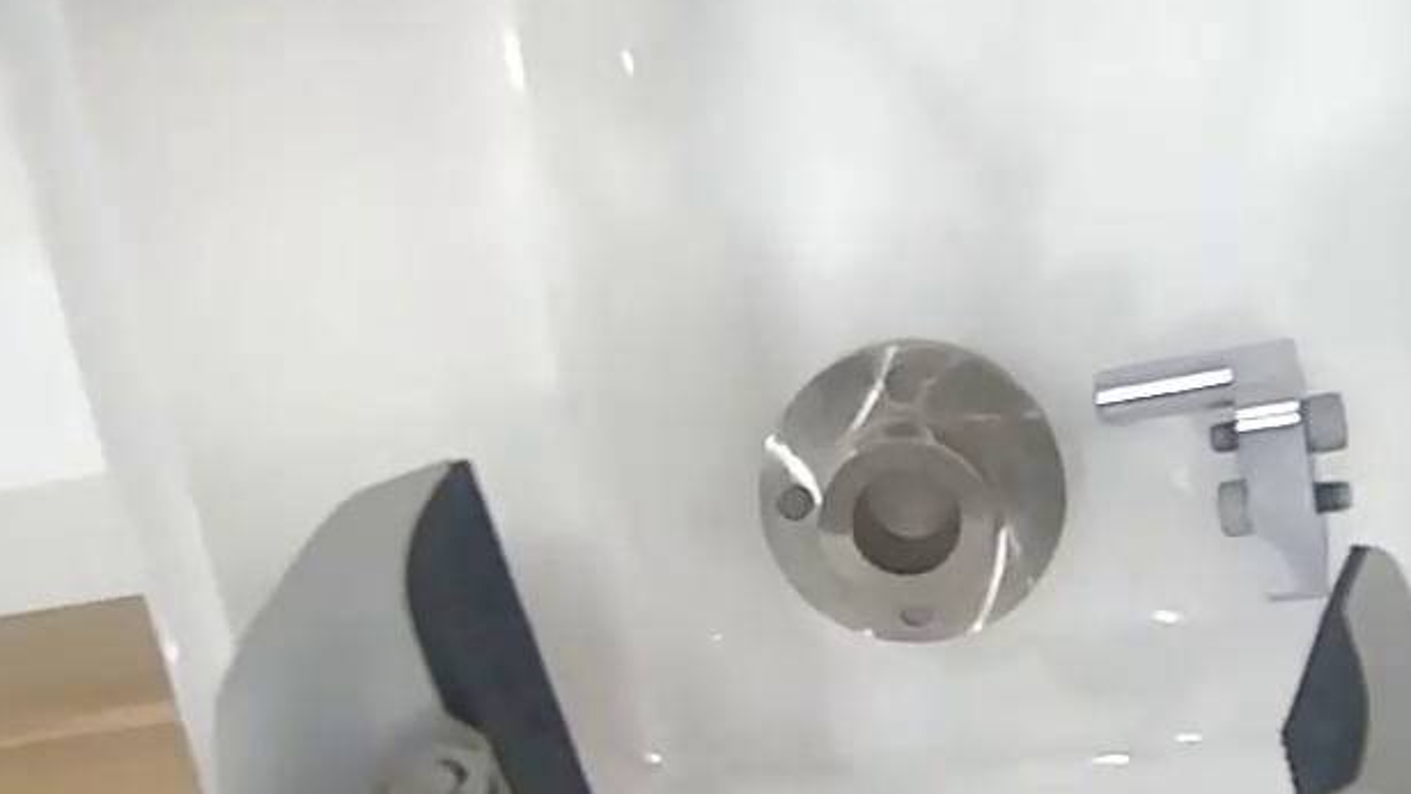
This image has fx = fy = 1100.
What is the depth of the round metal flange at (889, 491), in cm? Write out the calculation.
Real size: about 5.4 cm
Endpoints: (760, 491), (1065, 491)
Apparent size = 1065 - 760 = 305 px
Distance = focal length * real size / apparent size = 1100 * 5.4 / 305 = 19.5 cm
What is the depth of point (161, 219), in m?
0.119
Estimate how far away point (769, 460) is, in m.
0.192
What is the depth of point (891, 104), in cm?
18.2
